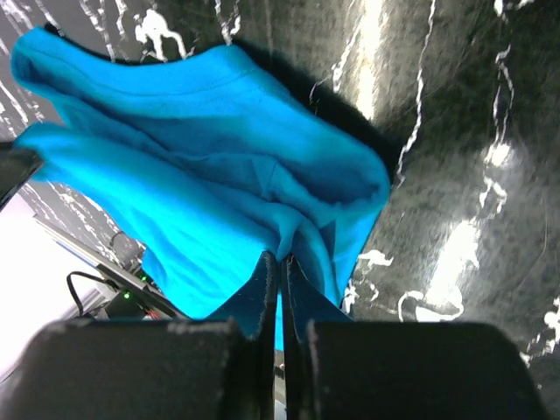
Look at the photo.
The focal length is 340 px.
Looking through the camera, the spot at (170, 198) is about 176 mm away.
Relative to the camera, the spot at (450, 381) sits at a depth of 30 mm.
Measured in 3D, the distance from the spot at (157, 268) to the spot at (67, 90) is 177 mm.
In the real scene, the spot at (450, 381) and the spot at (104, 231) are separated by 489 mm, point to point.
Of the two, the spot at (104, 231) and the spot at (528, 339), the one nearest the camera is the spot at (528, 339).
